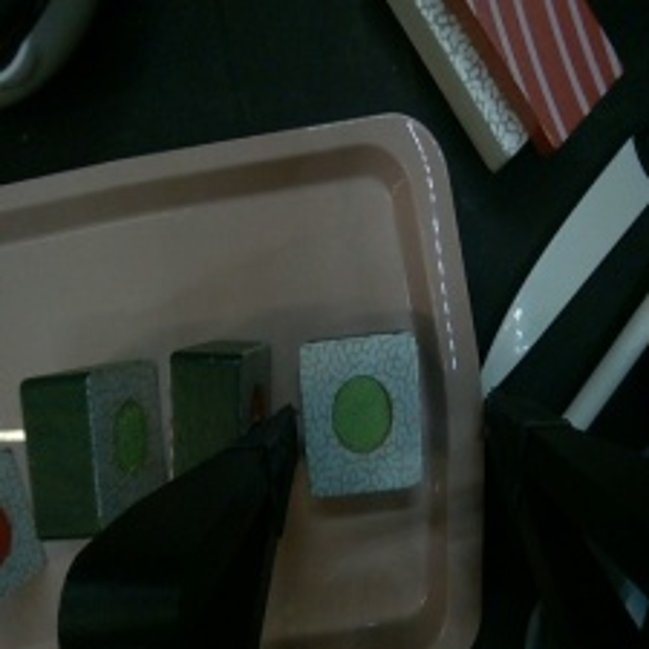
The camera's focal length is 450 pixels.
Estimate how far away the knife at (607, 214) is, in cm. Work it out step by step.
Actual span ≈ 1.7 cm
Edges: (587, 197), (626, 230)
Span in pixels = √((626 − 587)² + (230 − 197)²) = 51 px
Distance from the camera = focal length × actual span / span in pixels = 450 × 1.7 / 51 = 15.0 cm
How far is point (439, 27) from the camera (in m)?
0.14
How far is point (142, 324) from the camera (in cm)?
16.2
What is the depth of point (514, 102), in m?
0.14
